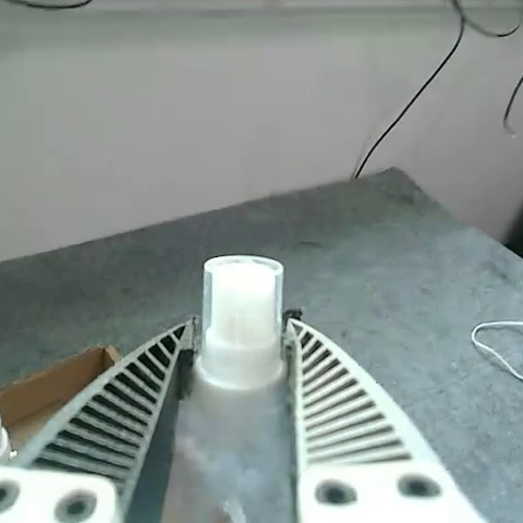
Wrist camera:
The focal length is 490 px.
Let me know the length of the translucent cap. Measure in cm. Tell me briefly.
Physically, the translucent cap is about 3.4 cm in length.
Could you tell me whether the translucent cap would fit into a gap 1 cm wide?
no
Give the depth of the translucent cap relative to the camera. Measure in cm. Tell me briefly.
The translucent cap appears at a camera distance of 11.9 cm.
